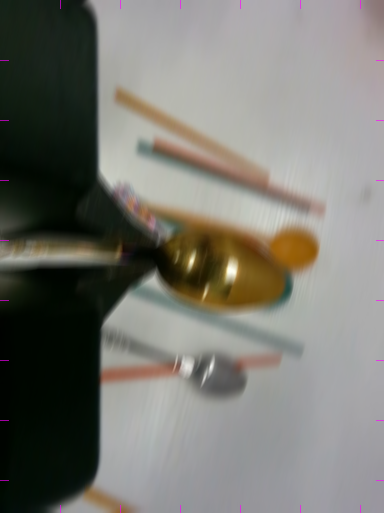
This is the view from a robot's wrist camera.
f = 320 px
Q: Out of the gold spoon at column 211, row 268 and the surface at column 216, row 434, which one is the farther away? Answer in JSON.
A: {"estimate": "surface at column 216, row 434"}
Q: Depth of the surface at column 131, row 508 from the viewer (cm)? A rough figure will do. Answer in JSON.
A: {"estimate_cm": 27}
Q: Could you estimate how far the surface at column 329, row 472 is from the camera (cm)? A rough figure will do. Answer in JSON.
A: {"estimate_cm": 28}
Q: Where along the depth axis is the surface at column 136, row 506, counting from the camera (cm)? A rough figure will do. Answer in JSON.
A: {"estimate_cm": 27}
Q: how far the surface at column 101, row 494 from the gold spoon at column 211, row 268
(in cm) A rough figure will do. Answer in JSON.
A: {"estimate_cm": 26}
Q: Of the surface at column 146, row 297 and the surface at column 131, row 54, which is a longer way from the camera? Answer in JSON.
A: {"estimate": "surface at column 131, row 54"}
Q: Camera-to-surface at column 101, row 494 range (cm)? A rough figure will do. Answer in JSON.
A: {"estimate_cm": 27}
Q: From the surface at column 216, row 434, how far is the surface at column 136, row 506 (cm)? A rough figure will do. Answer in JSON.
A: {"estimate_cm": 9}
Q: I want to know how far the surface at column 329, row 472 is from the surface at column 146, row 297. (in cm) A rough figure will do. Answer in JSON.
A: {"estimate_cm": 23}
